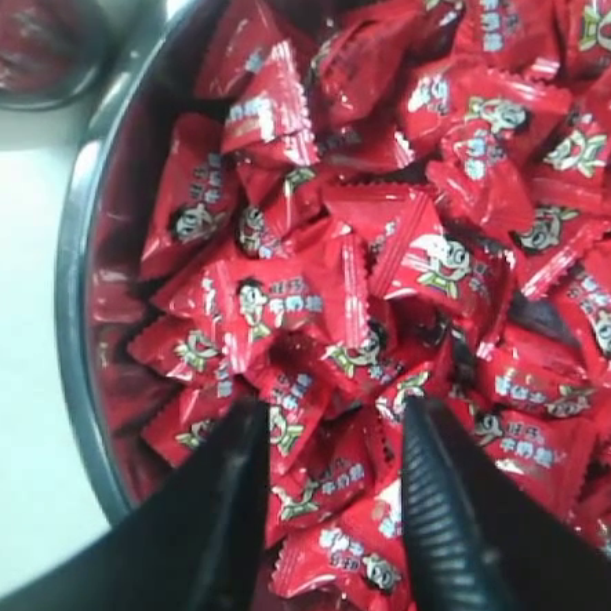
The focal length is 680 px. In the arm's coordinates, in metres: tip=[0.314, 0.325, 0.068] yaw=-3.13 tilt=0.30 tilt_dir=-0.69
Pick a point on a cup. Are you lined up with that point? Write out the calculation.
Cup: at (13, 46)
Where the gripper would land: (386, 350)
Error right in the picture ≈ -0.071 m
Error up in the picture ≈ 0.070 m
Picture right, in the arm's axes = (cos(yaw), sin(yaw)) = (cos(-3.13), sin(-3.13)) = (-1.000, -0.012)
Picture up, in the arm's axes = (-sin(yaw), cos(yaw)) = (0.012, -1.000)
Move = error right × picture right + error up × picture up = -0.071 × (-1.000, -0.012) + 0.070 × (0.012, -1.000) = (0.072, -0.069) m
New position = tip + move = (0.314, 0.325) + (0.072, -0.069) = (0.386, 0.256) m
Distance to move = √(0.072² + (-0.069)²) = 0.100 m
Lined up (within 0.02 m)? 0.100 ≥ 0.02, so no
